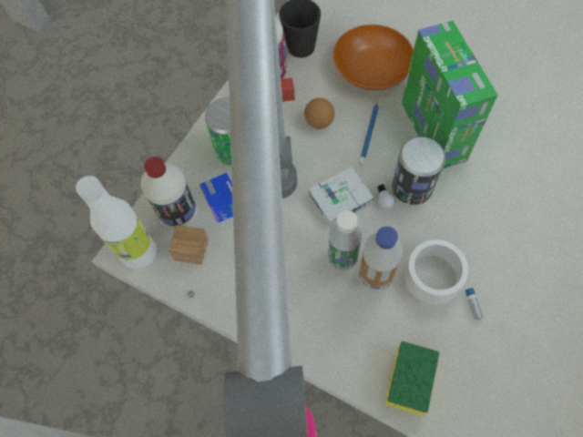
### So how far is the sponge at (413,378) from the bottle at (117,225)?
Roughly 18.8in.

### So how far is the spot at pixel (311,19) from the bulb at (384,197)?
Roughly 15.6in.

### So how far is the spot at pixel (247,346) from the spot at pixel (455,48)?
Roughly 25.5in.

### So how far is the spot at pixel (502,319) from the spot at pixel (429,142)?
Roughly 12.0in.

